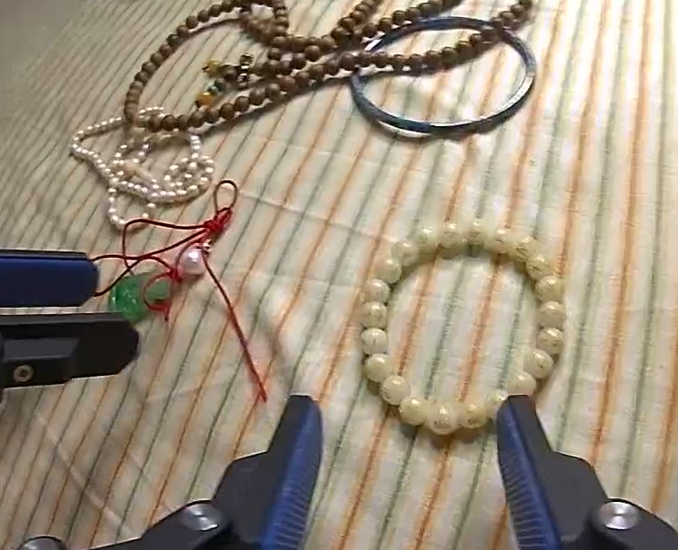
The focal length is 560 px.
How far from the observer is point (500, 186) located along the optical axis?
0.166 meters

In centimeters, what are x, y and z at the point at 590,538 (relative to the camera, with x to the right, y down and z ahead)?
(3.6, 3.9, 6.9)

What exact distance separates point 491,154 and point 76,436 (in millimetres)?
165

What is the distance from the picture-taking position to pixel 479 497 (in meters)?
0.128

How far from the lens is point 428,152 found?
0.179 meters

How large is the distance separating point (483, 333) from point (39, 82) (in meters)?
0.275

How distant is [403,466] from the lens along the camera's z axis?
13.7cm

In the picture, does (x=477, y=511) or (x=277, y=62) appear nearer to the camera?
(x=477, y=511)

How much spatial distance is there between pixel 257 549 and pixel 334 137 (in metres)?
0.149

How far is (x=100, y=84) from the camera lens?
0.251 meters

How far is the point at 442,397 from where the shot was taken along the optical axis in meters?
0.142

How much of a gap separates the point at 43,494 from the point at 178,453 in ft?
0.190

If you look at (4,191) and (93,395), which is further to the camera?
(4,191)

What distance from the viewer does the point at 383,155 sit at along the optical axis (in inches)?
7.21

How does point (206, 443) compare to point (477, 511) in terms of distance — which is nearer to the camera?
point (477, 511)

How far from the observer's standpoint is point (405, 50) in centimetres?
20.6

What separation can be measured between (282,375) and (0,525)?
0.123 m

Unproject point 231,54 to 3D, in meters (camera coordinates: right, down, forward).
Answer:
(-0.050, -0.097, 0.234)

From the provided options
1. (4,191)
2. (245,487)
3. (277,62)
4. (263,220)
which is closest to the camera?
(245,487)

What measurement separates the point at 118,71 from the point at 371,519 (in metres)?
0.235

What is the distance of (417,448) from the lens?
13.8 centimetres

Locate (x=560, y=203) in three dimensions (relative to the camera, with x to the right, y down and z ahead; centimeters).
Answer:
(6.6, -2.2, 15.8)

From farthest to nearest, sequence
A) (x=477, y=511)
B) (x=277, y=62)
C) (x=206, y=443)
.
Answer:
(x=277, y=62), (x=206, y=443), (x=477, y=511)
